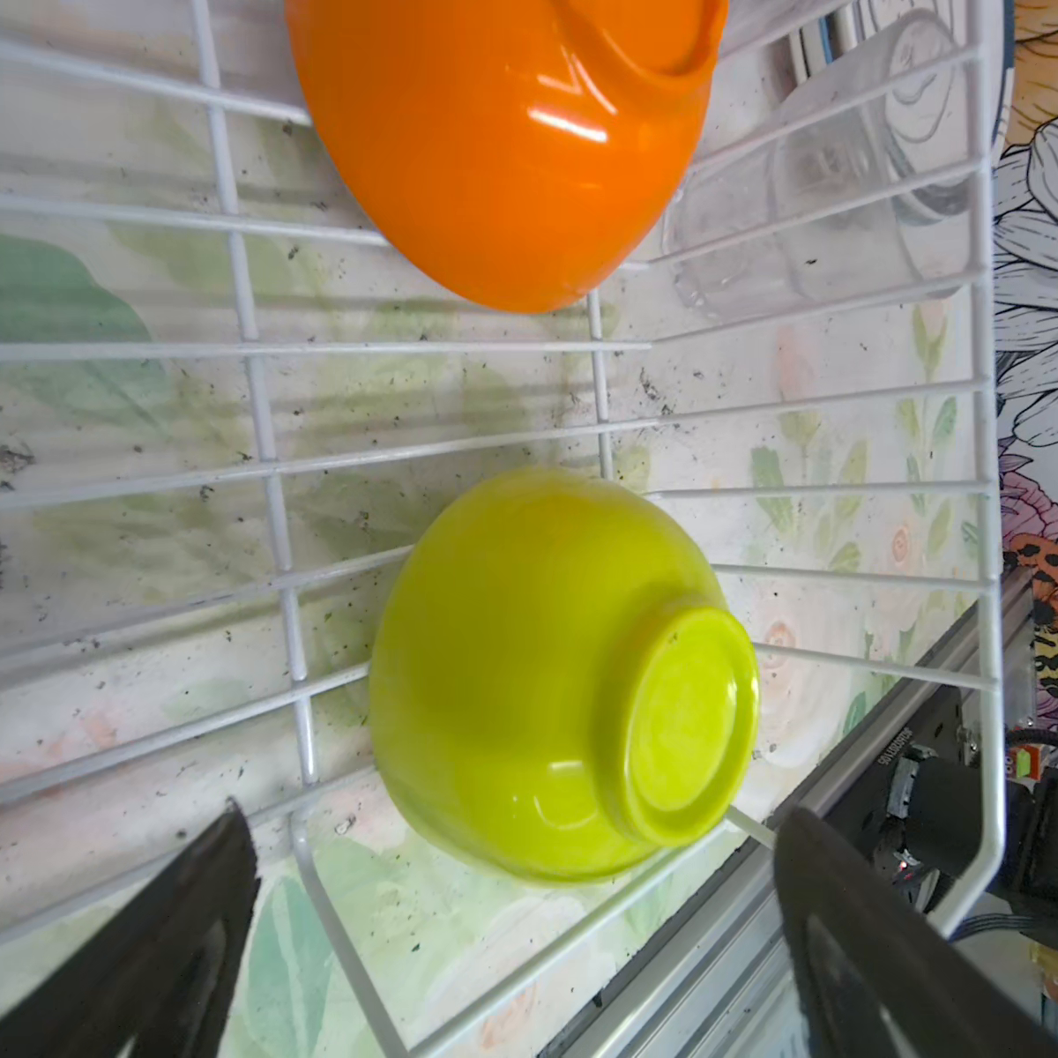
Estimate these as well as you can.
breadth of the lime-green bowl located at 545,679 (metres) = 0.099
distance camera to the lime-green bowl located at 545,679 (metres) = 0.129
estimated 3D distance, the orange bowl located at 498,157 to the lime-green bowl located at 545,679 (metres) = 0.106
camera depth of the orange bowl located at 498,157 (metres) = 0.128
